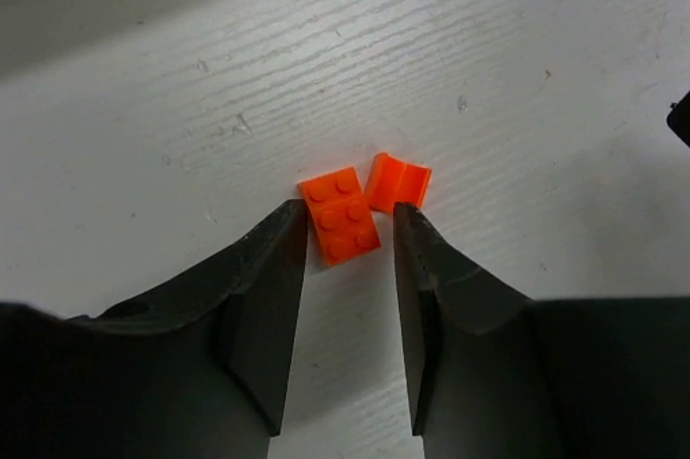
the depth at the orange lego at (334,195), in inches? 6.0 inches
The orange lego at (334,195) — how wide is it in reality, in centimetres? 1.6 centimetres
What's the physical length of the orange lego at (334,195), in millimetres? 25 millimetres
